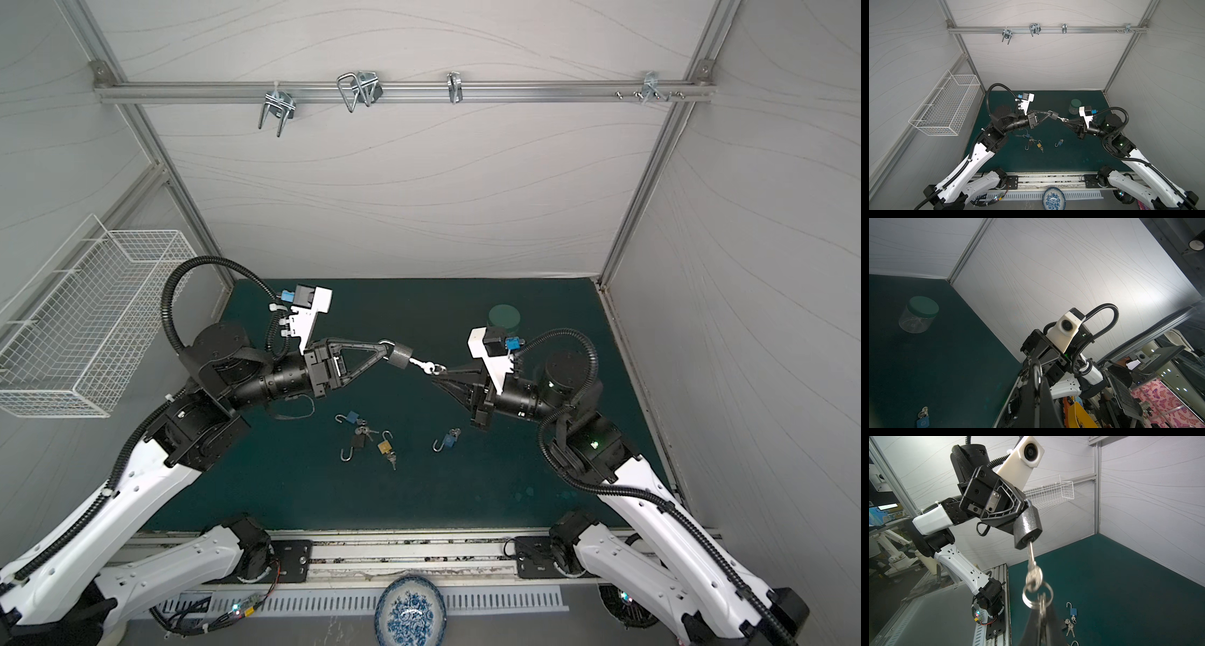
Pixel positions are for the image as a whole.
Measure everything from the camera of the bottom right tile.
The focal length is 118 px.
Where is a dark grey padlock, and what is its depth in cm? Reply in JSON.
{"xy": [1027, 525], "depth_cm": 10.4}
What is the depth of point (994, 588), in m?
0.441
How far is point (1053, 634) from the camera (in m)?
0.063
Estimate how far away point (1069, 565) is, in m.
0.672
